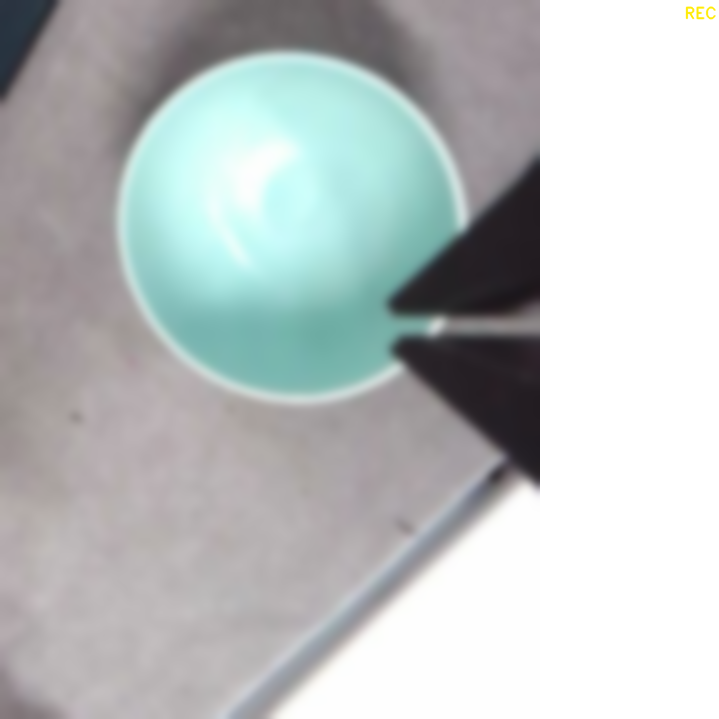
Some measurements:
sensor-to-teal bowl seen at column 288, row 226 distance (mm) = 332
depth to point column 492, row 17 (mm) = 295
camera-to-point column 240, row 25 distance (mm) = 315
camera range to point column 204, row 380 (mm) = 372
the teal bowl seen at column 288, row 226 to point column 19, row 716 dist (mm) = 326
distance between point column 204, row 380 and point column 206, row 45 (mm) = 140
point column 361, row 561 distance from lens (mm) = 387
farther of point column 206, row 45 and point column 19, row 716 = point column 19, row 716
